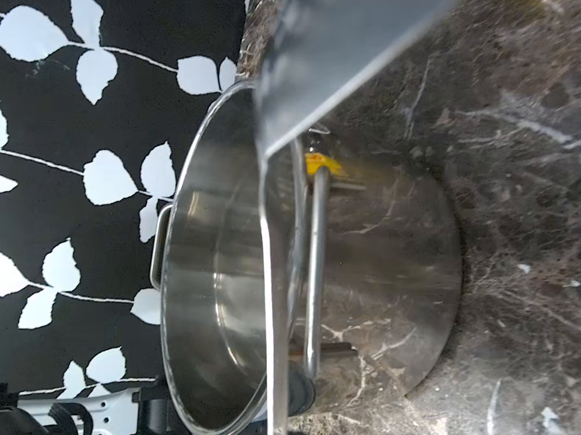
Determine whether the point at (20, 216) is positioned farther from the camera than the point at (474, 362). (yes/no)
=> yes
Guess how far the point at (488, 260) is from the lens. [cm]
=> approx. 28.3 cm
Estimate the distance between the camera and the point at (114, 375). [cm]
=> approx. 74.2 cm
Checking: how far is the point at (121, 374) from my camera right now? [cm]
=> approx. 74.9 cm
